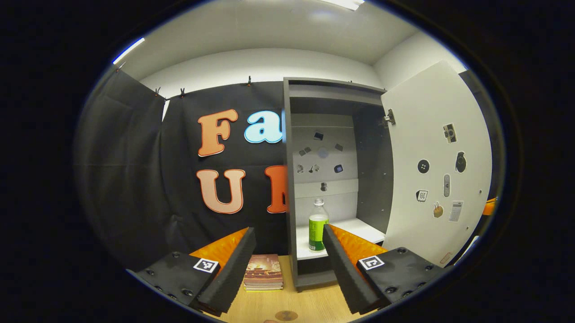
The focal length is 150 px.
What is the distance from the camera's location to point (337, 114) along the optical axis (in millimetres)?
689

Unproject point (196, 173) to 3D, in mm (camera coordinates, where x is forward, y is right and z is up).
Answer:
(778, -563, -73)

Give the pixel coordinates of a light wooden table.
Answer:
[310,305]

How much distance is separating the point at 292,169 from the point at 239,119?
0.656 m

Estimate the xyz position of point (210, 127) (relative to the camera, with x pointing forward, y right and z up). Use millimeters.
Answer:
(819, -496, 265)

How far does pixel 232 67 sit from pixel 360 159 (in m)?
1.269

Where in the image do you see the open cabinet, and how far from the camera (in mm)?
(332,135), 699 mm

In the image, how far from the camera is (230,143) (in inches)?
32.27

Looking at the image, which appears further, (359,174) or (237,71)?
(237,71)

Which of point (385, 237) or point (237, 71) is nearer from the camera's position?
point (385, 237)

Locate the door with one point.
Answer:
(431, 165)

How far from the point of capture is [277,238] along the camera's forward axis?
77.6 centimetres

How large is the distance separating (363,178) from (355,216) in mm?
240

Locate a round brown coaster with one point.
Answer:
(286, 315)

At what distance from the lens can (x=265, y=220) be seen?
30.95 inches

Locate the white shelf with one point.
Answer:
(355,231)

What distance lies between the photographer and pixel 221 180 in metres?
0.792

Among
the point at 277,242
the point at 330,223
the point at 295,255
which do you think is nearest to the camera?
the point at 295,255

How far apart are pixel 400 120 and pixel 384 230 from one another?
1.541ft

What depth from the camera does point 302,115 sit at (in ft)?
2.283

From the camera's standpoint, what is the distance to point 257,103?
863mm

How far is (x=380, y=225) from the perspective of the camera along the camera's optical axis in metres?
0.448
